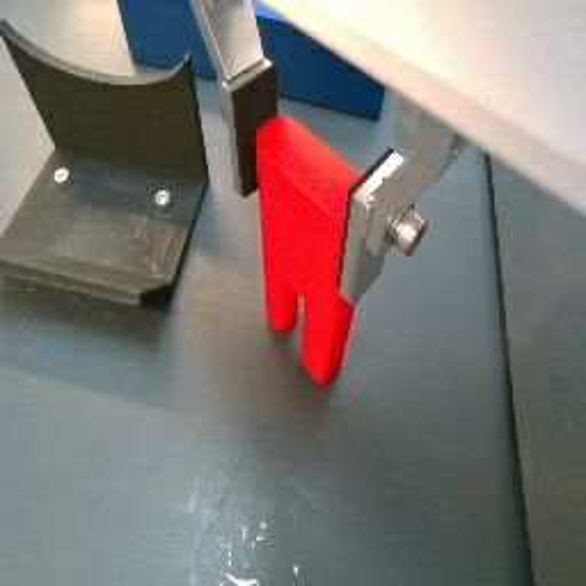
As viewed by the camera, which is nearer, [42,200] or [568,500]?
[568,500]

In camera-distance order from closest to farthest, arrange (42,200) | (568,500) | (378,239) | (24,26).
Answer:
1. (378,239)
2. (568,500)
3. (42,200)
4. (24,26)

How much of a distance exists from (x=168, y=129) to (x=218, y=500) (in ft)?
0.574

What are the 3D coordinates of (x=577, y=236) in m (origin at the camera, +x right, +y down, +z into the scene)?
(0.167, -0.024, 0.203)

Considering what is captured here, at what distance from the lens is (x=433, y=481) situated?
0.606 feet

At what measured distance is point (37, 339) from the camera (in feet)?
0.690

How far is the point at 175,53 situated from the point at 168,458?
257mm

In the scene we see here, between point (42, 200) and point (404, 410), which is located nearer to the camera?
point (404, 410)

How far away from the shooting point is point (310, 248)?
5.78 inches

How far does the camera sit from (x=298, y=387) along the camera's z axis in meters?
0.203

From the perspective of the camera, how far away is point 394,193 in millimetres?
102

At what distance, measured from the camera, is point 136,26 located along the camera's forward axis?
11.92 inches

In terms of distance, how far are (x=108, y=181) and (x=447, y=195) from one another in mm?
249

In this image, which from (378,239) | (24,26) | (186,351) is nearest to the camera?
(378,239)

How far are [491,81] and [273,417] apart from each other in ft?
0.532

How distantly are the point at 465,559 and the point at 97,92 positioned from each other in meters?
0.289

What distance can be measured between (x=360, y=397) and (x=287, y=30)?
0.691 feet

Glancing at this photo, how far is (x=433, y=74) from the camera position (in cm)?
6.7

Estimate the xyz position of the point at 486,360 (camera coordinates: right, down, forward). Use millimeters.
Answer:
(121, 31, 214)

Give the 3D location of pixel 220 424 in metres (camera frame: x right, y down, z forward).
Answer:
(-0.036, 0.054, 0.194)

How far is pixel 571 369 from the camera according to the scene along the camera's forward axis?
0.180 meters

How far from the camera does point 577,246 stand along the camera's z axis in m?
0.201

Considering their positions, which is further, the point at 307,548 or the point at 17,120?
the point at 17,120
